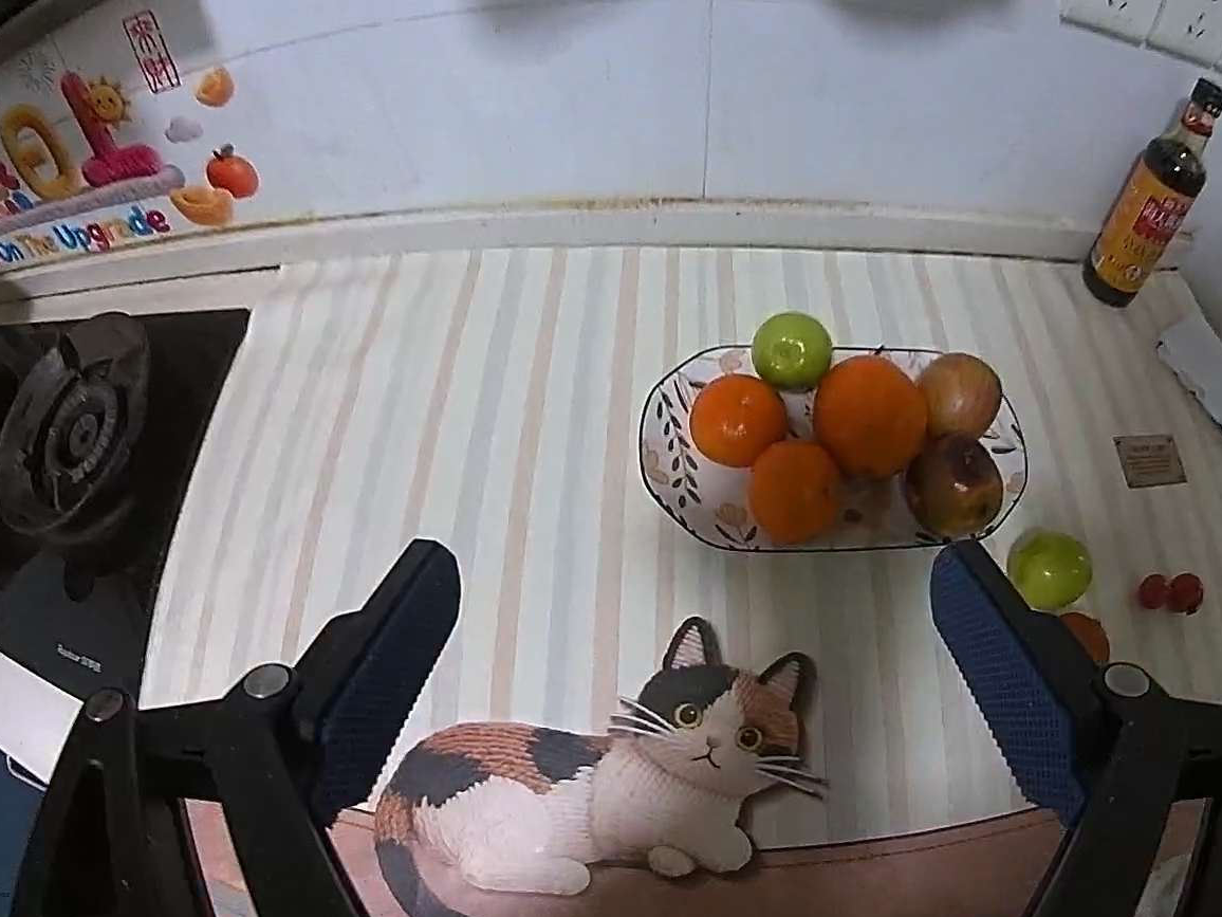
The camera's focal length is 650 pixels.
Q1. In this image, is the green fruit located at 790,348 narrower than 9 cm? Write 1 for yes and 0 for no.
A1. 1

Q2. dist the green fruit located at 790,348 to the piled fruit plate located at 895,448, in centimeters? Leave out the unit.
A2. 9.4

